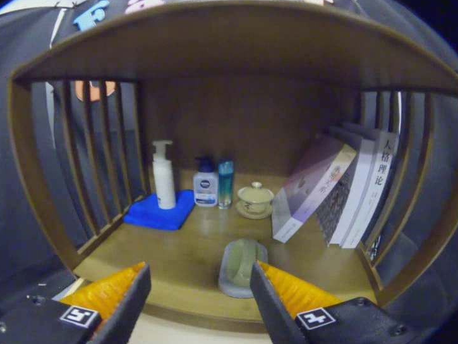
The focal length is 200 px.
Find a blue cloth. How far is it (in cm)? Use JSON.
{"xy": [146, 216], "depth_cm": 43.3}
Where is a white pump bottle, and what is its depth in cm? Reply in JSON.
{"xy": [163, 167], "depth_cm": 44.9}
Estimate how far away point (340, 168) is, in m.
0.275
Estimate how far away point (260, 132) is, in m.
0.429
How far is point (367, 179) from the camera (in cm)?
25.4
